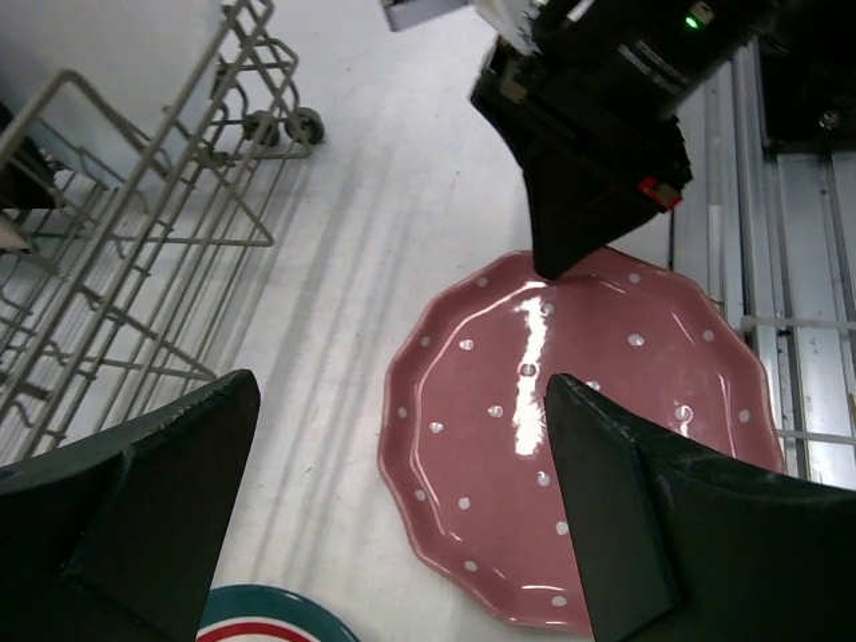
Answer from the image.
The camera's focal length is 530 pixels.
What is the projected distance from the fingertips to the pink plate located at (629,327) along the approach direction (cm)?
9.9
Along the gripper's pointing direction, would the rack located at (138,288) lie beyond a 30cm advance? Reply YES or NO.
NO
What direction, left or right, puts the gripper in line with the rack located at (138,288)?
left
Quick one: lateral offset from the jaws to the pink plate located at (629,327) (cm)?
right by 12.0
